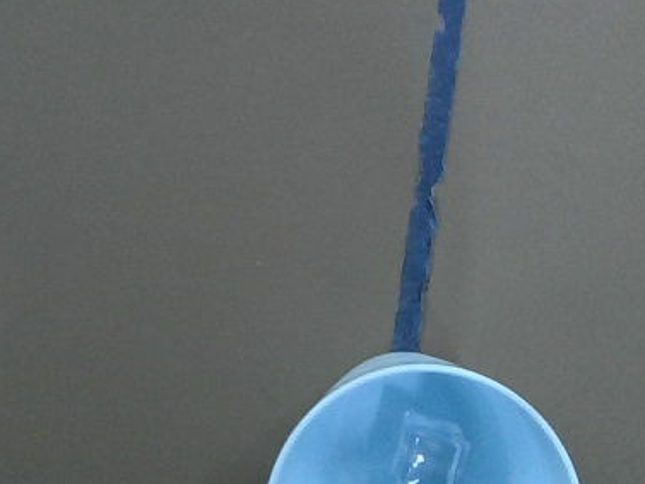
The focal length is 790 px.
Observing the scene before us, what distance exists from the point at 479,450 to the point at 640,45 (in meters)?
0.15

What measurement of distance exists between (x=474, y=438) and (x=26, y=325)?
15.7cm

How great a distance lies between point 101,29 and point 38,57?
0.080 ft

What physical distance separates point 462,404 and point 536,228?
0.07 meters

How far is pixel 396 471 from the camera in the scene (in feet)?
0.87

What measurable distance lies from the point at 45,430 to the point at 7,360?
2.8 centimetres

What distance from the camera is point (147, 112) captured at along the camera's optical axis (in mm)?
278

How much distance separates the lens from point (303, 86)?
0.28 m

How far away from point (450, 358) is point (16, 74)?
0.18m

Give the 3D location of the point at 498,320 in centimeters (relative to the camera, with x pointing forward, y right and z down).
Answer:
(27.3, 6.1, 2.7)

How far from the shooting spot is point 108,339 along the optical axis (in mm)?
281

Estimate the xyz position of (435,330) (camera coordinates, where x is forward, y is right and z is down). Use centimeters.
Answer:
(27.4, 3.9, 3.1)

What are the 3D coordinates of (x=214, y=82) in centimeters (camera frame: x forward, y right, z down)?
(27.7, -3.8, -5.6)

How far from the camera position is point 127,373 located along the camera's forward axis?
11.04 inches

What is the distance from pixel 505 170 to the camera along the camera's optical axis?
0.892ft

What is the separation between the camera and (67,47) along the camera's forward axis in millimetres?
279

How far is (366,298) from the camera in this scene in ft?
0.90

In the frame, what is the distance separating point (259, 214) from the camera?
0.909ft
